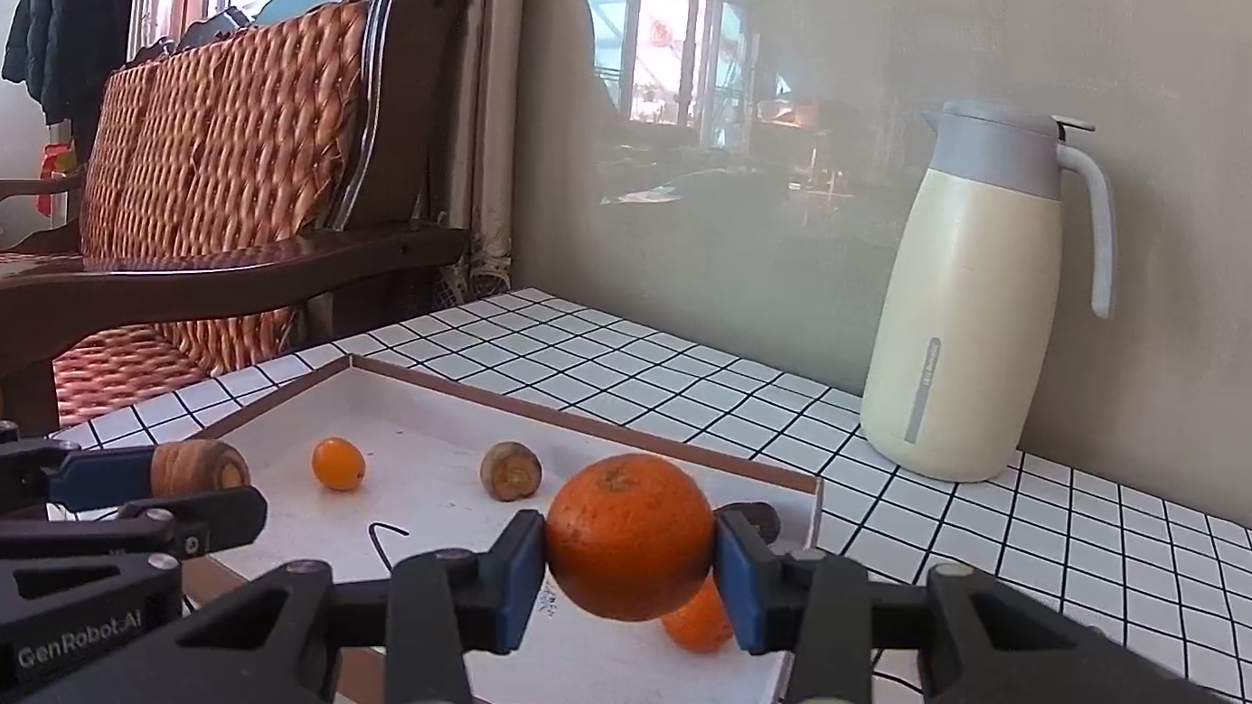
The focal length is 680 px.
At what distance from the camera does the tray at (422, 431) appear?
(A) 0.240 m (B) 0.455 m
(B) 0.455 m
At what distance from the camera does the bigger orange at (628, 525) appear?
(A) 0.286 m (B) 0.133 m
(B) 0.133 m
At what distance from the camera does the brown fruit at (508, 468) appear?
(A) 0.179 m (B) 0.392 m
(B) 0.392 m
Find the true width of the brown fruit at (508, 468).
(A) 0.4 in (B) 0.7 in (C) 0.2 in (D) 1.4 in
(D) 1.4 in
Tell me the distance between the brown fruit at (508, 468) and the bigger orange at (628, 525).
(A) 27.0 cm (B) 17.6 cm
(A) 27.0 cm
